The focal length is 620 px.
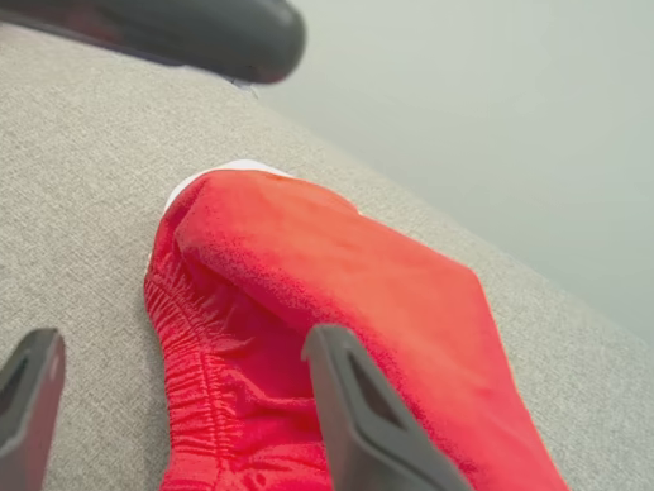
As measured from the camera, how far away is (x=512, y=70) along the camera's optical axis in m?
0.69

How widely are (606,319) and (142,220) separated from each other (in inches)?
11.58

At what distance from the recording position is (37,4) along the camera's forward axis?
0.06m

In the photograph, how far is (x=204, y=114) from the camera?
398 mm

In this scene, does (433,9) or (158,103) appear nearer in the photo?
(158,103)

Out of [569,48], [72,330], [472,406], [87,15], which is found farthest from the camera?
[569,48]

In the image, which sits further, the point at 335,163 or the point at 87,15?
the point at 335,163

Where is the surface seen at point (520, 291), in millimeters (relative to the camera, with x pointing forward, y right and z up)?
(400, 109, -28)

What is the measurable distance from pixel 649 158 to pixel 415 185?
0.21 meters

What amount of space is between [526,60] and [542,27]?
3.1cm

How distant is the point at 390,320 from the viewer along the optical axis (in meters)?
0.17

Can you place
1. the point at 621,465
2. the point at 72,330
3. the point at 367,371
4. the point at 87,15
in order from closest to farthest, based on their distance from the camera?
the point at 87,15, the point at 367,371, the point at 72,330, the point at 621,465

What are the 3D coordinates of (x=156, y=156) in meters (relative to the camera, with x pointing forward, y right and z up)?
(0.328, -0.089, 0.049)

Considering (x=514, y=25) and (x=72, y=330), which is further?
(x=514, y=25)

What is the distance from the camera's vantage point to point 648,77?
645 millimetres

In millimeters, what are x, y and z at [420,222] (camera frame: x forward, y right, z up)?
(413, 56, 14)

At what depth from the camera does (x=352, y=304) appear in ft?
0.56

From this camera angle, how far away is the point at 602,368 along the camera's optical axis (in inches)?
14.51

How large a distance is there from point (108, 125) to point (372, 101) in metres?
0.46

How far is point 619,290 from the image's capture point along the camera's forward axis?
0.71 meters

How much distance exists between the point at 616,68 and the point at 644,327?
255mm

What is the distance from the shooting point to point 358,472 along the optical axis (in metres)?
0.08

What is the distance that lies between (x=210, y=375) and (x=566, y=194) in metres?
0.59
